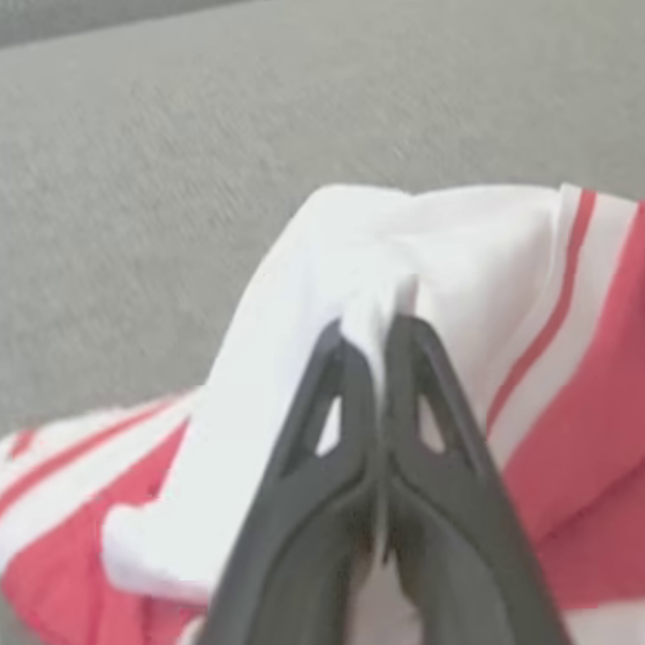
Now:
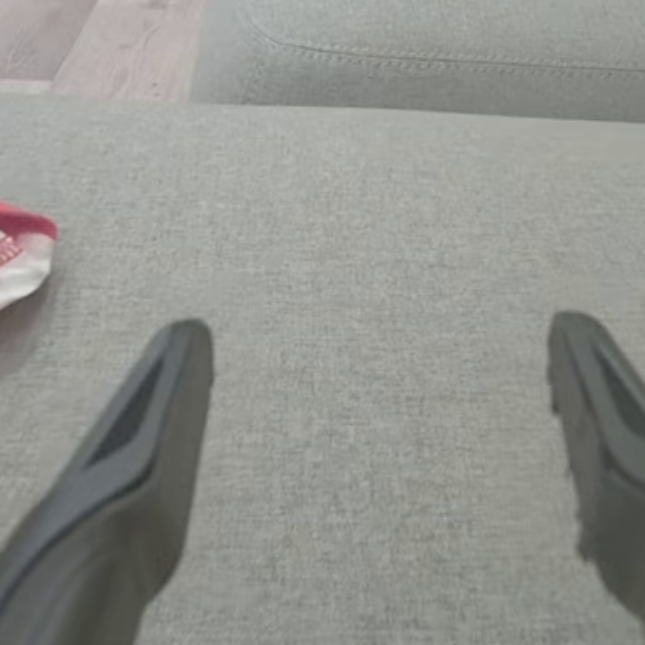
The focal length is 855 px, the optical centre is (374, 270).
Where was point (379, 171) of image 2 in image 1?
out of view
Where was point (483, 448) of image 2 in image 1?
[107, 358]
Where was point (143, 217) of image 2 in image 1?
out of view
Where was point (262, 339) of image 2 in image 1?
out of view
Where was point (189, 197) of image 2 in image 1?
out of view
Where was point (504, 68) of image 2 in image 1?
out of view
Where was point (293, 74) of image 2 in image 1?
out of view
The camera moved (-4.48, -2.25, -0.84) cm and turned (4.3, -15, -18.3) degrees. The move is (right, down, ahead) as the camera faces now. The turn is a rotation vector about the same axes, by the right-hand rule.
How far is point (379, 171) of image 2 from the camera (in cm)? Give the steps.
Match in image 1: out of view, so can't triangulate
Depth by eye ≈ 34.9 cm
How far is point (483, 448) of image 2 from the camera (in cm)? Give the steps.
Match in image 1: (107, 358)
Lens distortion: small
Corrected for the turn = (107, 358) rotated by (-4.3, 15, 18.3) degrees = (311, 366)
Parallax in x = 311 - 483 = -172 px
Pixels from centre = 311 - 374 = -63 px
Depth = (focal length × move right - pixels from centre × move ahead) / parallax = (855 × (-4.48) - (-63) × (-0.84)) / (-172) = (-3830.4 - 52.92) / (-172) = -3883.32 / (-172) = 22.6 cm
